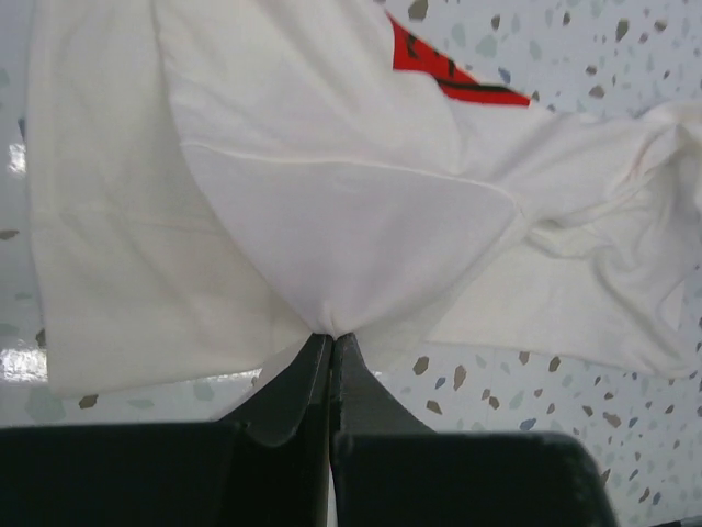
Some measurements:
Of the point at (78, 339) and the point at (523, 295), the one nearer the lens is the point at (78, 339).
Of the point at (568, 339) and the point at (156, 347), the one nearer the lens is the point at (156, 347).
Of the point at (18, 325) and the point at (433, 149), the one nearer the lens is the point at (18, 325).
The camera's distance to the point at (234, 354) comes out to 0.280 m.
The Euclidean distance from the point at (78, 339) to the point at (433, 149) measures 0.256 m.
